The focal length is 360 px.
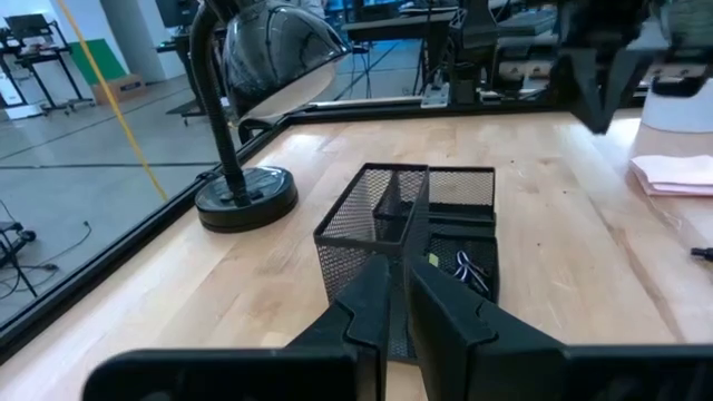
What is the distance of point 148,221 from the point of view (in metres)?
0.437

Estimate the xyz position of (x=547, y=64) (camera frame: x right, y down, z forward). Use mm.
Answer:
(181, -135, 345)

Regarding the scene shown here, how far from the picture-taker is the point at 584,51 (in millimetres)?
323

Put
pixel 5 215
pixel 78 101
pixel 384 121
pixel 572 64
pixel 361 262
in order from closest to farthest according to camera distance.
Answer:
pixel 361 262, pixel 572 64, pixel 384 121, pixel 5 215, pixel 78 101

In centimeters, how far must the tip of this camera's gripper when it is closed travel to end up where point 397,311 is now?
14.3

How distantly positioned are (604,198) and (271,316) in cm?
36.1

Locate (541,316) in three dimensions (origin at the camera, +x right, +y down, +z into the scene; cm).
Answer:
(13.3, 8.2, 26.1)

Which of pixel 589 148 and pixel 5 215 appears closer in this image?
pixel 589 148

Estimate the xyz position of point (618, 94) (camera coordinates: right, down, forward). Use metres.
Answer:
(0.226, -0.096, 0.311)

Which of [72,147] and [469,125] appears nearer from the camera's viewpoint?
[469,125]

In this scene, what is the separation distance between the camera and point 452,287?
81mm

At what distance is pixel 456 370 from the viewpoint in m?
0.065

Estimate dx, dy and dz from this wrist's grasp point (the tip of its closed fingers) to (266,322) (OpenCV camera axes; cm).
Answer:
(-8.5, 7.6, 18.1)

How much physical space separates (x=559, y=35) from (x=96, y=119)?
595.5cm

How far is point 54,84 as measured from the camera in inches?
205.24

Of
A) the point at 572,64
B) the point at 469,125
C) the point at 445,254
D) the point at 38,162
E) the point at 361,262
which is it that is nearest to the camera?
the point at 361,262

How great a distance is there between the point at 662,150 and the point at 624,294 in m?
0.304

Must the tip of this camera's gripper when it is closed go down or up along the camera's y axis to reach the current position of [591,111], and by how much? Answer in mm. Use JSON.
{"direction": "up", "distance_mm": 98}

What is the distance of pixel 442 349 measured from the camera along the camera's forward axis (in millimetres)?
73

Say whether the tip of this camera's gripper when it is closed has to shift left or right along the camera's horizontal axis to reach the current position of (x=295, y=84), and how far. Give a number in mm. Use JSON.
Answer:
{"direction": "left", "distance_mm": 65}

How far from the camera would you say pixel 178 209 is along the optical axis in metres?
0.472

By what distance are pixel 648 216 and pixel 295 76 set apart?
35.9 cm

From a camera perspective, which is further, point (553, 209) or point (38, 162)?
point (38, 162)

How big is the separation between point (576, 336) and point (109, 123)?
581.1 centimetres

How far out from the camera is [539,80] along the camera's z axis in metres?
0.359

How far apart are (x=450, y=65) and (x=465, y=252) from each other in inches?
19.41

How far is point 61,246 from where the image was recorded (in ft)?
6.988
